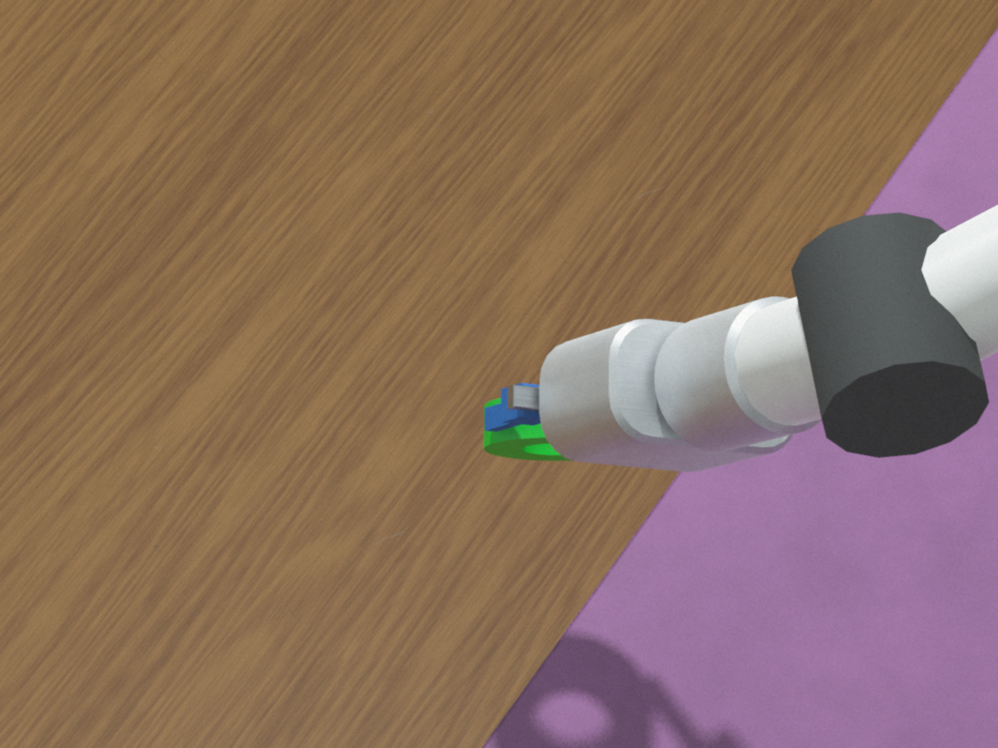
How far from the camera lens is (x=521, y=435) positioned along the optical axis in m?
1.679

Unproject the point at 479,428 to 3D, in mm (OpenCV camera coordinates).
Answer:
(-14, 39, 2846)

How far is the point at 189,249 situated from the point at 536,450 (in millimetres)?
1246

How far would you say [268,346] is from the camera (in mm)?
2885

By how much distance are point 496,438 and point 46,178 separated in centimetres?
133.7

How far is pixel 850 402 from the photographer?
57.74 inches

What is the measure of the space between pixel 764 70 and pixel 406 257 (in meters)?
0.329

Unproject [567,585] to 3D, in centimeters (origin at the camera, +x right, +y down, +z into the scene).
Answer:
(4.8, 14.9, 277.1)

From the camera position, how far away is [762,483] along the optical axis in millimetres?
1828

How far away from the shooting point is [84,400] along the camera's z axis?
9.372 ft

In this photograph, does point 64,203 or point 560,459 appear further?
point 64,203

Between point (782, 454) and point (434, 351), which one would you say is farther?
point (434, 351)

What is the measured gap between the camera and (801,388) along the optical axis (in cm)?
151.3

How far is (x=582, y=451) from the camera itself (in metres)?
1.621

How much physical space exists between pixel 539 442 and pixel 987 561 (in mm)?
244

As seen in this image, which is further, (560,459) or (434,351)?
(434,351)

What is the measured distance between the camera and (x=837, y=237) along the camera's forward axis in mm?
1488

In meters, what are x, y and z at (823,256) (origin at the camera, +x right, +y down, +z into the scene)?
(0.123, -0.045, 1.489)

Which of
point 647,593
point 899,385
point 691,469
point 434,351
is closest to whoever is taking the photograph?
point 899,385

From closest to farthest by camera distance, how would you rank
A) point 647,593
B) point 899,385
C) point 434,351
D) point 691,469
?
point 899,385
point 691,469
point 647,593
point 434,351

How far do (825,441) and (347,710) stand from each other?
929mm

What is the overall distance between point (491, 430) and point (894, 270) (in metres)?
0.267

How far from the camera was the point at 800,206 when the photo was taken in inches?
116.65
